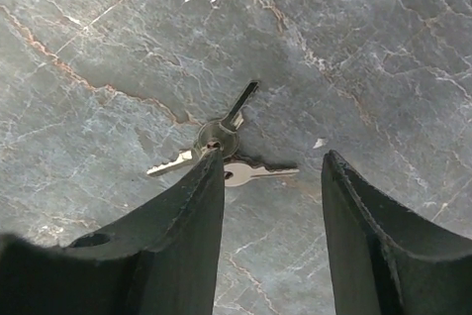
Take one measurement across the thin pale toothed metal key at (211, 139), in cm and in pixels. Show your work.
Physical size ≈ 1.5 cm
Edges: (201, 127), (227, 157)
Size in pixels = sqrt((227 - 201)^2 + (157 - 127)^2) = 40 px
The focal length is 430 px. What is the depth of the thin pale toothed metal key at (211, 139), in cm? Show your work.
Depth = focal length * physical size / size in pixels = 430 * 1.5 / 40 = 16.1 cm
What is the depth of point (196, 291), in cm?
9.0
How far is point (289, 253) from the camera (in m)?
0.191
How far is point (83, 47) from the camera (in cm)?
13.2
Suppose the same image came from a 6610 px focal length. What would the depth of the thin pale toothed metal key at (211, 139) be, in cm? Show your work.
Depth = focal length * physical size / size in pixels = 6610 * 1.5 / 40 = 247.9 cm
